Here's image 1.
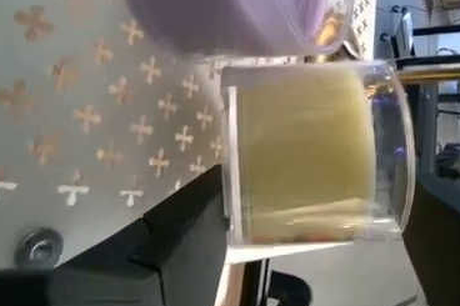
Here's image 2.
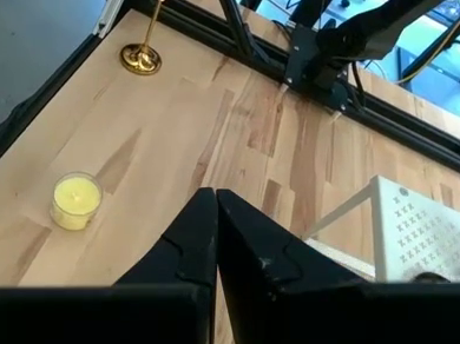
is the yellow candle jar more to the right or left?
left
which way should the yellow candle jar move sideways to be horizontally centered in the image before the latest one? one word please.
left
